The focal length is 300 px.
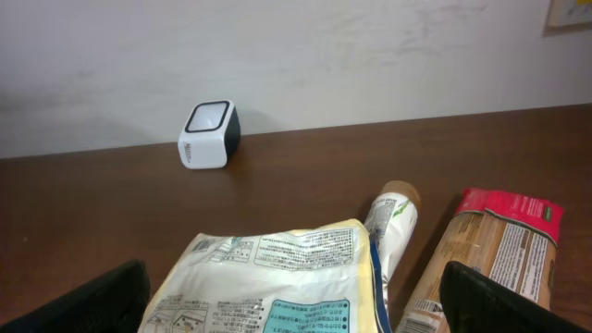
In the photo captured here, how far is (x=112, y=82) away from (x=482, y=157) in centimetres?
72.6

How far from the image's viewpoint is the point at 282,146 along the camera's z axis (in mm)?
590

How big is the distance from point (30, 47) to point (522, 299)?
868 mm

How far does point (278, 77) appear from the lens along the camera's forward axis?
597mm

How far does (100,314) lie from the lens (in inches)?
2.85

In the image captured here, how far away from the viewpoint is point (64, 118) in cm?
70.4

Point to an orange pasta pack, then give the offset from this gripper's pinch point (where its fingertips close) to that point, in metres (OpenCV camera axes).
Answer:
(495, 250), offset (0.177, 0.039, 0.166)

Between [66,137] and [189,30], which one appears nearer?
[189,30]

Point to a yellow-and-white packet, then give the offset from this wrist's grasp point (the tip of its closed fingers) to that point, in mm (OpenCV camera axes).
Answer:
(277,277), offset (-12, 57, 151)

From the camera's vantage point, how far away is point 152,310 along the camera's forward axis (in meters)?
0.254

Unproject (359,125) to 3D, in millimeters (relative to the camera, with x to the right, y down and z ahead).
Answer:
(138, -84, 629)

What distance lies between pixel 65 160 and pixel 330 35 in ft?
2.180

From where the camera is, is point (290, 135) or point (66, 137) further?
point (66, 137)

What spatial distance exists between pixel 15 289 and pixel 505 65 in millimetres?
811

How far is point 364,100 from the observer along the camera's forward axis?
0.603m

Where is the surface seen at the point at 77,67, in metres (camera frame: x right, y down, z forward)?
(-0.463, -0.209, 0.636)

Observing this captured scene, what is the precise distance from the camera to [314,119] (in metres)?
0.635

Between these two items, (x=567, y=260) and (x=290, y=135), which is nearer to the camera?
(x=567, y=260)

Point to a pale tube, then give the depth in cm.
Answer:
[394,217], 28.8 cm

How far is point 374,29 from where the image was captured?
1.757 ft
